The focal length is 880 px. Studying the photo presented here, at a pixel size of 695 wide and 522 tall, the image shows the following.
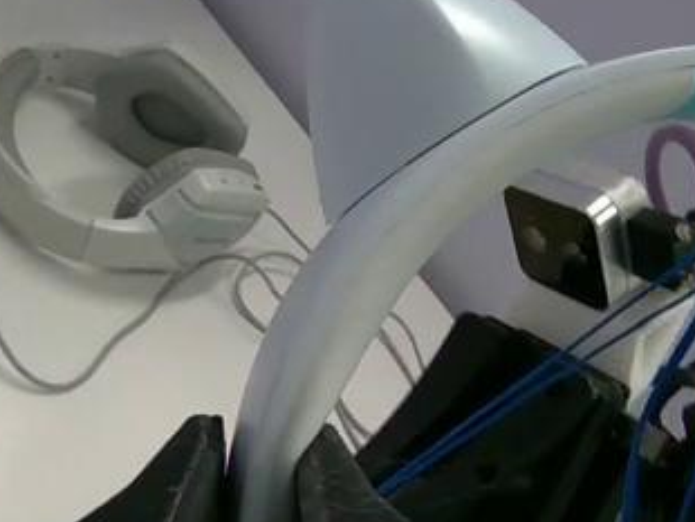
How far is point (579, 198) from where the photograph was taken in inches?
10.90

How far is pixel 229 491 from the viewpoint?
126mm

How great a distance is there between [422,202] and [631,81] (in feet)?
0.123

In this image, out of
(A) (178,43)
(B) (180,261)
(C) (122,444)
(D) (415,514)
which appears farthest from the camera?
(A) (178,43)

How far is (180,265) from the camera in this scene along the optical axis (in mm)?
614

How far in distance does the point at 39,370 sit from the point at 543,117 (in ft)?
1.489

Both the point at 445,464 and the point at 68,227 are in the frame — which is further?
the point at 68,227

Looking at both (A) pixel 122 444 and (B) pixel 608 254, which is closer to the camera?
(B) pixel 608 254

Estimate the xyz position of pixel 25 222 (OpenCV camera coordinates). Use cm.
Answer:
(-20.8, -2.5, 55.8)

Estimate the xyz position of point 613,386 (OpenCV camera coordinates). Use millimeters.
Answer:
(81, 39, 271)

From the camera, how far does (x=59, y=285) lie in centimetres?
56.9

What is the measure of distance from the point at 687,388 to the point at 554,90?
8.49 inches

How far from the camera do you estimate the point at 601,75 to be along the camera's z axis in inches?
5.34

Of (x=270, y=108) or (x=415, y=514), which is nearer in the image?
(x=415, y=514)

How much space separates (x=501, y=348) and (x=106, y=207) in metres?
0.424

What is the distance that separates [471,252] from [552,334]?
21.94 inches

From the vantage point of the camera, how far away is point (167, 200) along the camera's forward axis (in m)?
0.576

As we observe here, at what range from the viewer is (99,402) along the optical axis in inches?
21.09

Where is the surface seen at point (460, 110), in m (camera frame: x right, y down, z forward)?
(0.016, -0.022, 0.132)

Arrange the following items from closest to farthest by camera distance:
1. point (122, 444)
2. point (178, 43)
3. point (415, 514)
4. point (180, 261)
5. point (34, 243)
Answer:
point (415, 514) → point (122, 444) → point (34, 243) → point (180, 261) → point (178, 43)

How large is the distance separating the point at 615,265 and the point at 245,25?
0.694m

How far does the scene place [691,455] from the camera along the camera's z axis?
0.992ft

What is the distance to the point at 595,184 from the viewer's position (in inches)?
11.03
